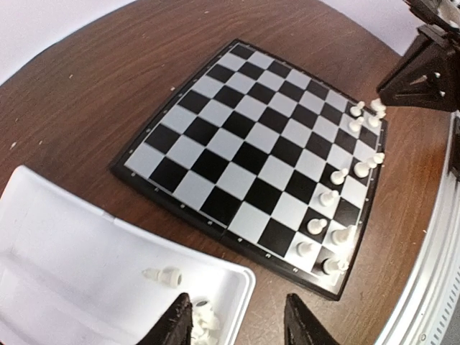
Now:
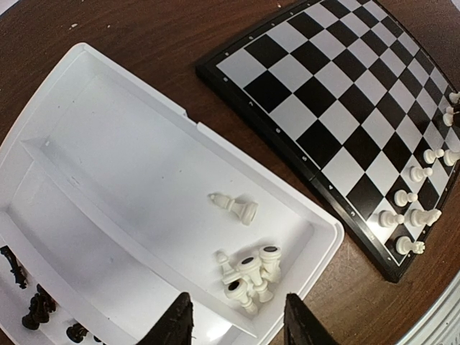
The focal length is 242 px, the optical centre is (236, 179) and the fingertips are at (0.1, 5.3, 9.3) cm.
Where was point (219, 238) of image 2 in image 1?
[159, 303]
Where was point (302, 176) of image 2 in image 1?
[214, 237]
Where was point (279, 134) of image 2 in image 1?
[184, 209]
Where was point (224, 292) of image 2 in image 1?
out of view
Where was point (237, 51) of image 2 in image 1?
[139, 146]
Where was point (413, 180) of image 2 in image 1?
[324, 206]
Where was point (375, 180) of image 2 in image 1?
[283, 220]
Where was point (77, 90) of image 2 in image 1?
[26, 205]
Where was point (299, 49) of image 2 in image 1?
[190, 128]
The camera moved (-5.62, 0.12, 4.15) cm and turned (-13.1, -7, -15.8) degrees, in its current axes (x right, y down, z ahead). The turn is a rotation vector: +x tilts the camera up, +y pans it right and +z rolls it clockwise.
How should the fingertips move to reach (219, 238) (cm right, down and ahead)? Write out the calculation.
Same point in image 1: (159, 303)
Lens distortion: too large to triangulate
Depth: about 19.2 cm
Right of the camera = (x - centre x) * depth / focal length = (219 - 236) * 19.2 / 242 = -1.3 cm
Down from the camera = (y - centre y) * depth / focal length = (238 - 179) * 19.2 / 242 = 4.7 cm
Offset = (right, down, depth) - fingertips = (-1.3, 4.7, 19.2) - (0.1, 5.3, 9.3) = (-1.4, -0.6, 9.9) cm
Between the fingers? no
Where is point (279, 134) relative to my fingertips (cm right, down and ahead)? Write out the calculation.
Same point in image 1: (184, 209)
Lens distortion: small
With the camera's turn undone = (184, 209) rotated by (13.1, 7, 15.8) degrees = (215, 143)
Disparity in x = 215 - 279 = -64 px
Pixels from centre = 215 - 236 = -21 px
Depth = (focal length * move right - pixels from centre * move ahead) / disparity = (242 * (-5.62) - (-21) * 4.15) / (-64) = (-1360.04 - (-87.15)) / (-64) = -1272.89 / (-64) = 19.9 cm
Right of the camera = (x - centre x) * depth / focal length = (279 - 236) * 19.9 / 242 = 3.5 cm
Down from the camera = (y - centre y) * depth / focal length = (134 - 179) * 19.9 / 242 = -3.7 cm
Offset = (right, down, depth) - fingertips = (3.5, -3.7, 19.9) - (0.1, 5.3, 9.3) = (3.4, -9.0, 10.6) cm
Between the fingers? no
